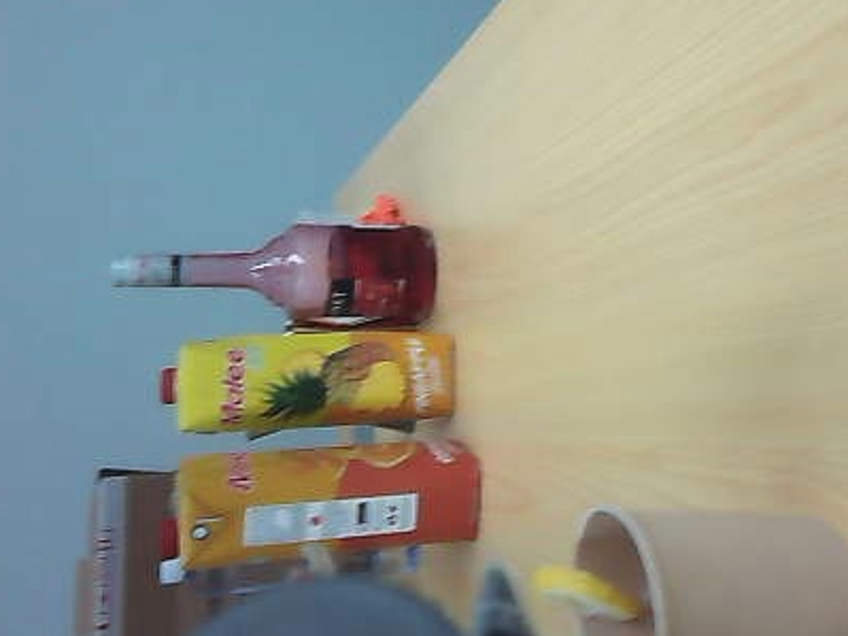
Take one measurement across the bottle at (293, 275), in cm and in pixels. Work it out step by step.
True span: about 28.4 cm
Edge pixels: (113, 275), (434, 275)
Span in pixels = 434 - 113 = 321 px
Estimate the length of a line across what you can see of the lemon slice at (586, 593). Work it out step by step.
True span: about 4.0 cm
Edge pixels: (539, 568), (633, 618)
Span in pixels = sqrt((633 - 539)^2 + (618 - 568)^2) = 106 px
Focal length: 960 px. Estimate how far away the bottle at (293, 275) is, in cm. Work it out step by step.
Depth = focal length * true span / span in pixels = 960 * 28.4 / 321 = 84.9 cm
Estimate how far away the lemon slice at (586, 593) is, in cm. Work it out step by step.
Depth = focal length * true span / span in pixels = 960 * 4.0 / 106 = 36.2 cm
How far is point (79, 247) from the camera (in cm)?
159.7
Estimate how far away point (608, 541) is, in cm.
38.2
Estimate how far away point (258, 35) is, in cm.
182.3
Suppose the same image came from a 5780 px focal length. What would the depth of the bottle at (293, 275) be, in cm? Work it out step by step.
Depth = focal length * true span / span in pixels = 5780 * 28.4 / 321 = 511.4 cm
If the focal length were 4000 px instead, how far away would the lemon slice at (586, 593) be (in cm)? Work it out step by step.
Depth = focal length * true span / span in pixels = 4000 * 4.0 / 106 = 150.9 cm
